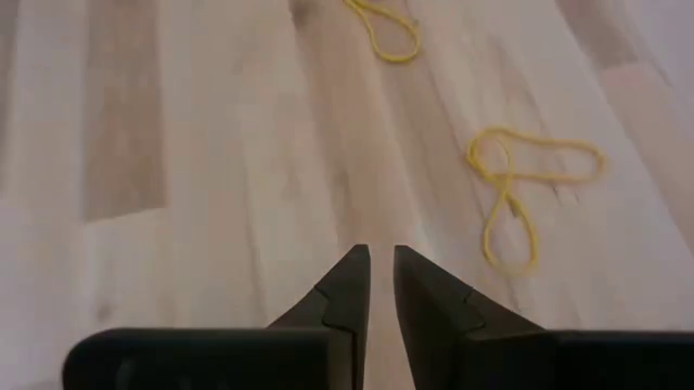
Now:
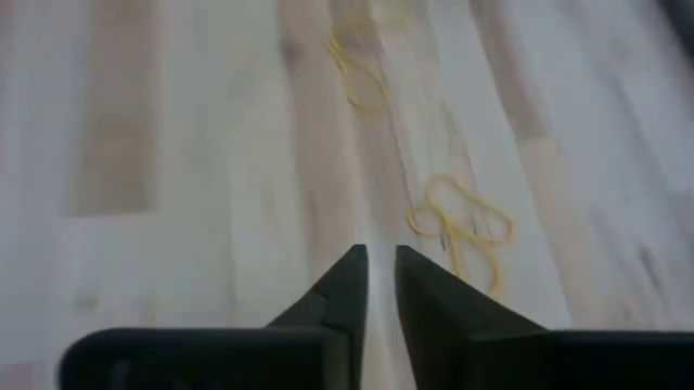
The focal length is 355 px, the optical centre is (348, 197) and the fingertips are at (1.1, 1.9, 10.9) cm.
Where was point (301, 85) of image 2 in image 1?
[318, 44]
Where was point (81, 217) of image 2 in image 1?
[93, 218]
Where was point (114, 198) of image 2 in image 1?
[125, 196]
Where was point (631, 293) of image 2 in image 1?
out of view
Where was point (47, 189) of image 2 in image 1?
[57, 192]
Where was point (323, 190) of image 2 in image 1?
[353, 159]
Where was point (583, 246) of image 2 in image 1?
out of view
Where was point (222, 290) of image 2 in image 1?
[245, 285]
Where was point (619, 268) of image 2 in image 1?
out of view
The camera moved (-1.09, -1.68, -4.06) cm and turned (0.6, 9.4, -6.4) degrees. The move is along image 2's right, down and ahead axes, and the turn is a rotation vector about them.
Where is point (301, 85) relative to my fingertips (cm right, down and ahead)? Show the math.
Same point in image 1: (318, 44)
Lens distortion: small
Without the rotation = (318, 44) rotated by (-0.6, -9.4, 6.4) degrees = (276, 39)
Parallax in y = 39 - 85 = -46 px
Pixels from centre = 39 - 197 = -158 px
Depth = (focal length * move down - pixels from centre * move ahead) / parallax = (355 * (-1.68) - (-158) * (-4.06)) / (-46) = (-596.4 - 641.48) / (-46) = -1237.88 / (-46) = 26.9 cm
Right of the camera = (x - centre x) * depth / focal length = (301 - 348) * 26.9 / 355 = -3.6 cm
Down from the camera = (y - centre y) * depth / focal length = (85 - 197) * 26.9 / 355 = -8.5 cm
From the fingertips = (right, down, depth) - fingertips = (-3.6, -8.5, 26.9) - (1.1, 1.9, 10.9) = (-4.7, -10.4, 16.0) cm
Between the fingers? no
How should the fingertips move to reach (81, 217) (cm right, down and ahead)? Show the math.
Same point in image 1: (93, 218)
Lens distortion: small
Without the rotation = (93, 218) rotated by (-0.6, -9.4, 6.4) degrees = (-9, 189)
Parallax in x = -9 - 81 = -90 px
Pixels from centre = -9 - 348 = -357 px
Depth = (focal length * move right - pixels from centre * move ahead) / parallax = (355 * (-1.09) - (-357) * (-4.06)) / (-90) = (-386.95 - 1449.42) / (-90) = -1836.37 / (-90) = 20.4 cm
Right of the camera ~ -15.6 cm
Down from the camera ~ 1.1 cm
From the fingertips = (right, down, depth) - fingertips = (-15.6, 1.1, 20.4) - (1.1, 1.9, 10.9) = (-16.7, -0.8, 9.5) cm
Between the fingers? no
